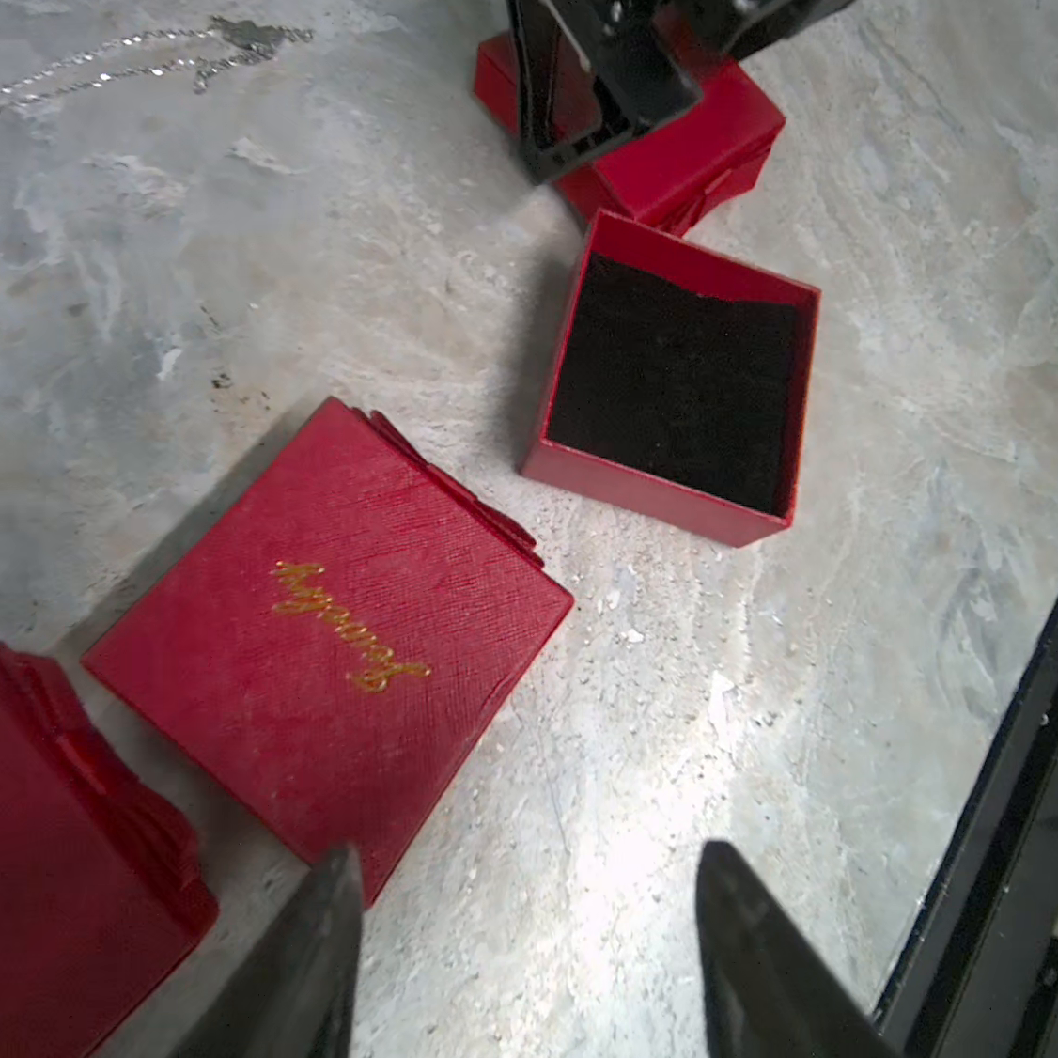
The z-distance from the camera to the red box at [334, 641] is 155 millimeters.
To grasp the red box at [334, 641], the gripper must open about 81 millimeters.
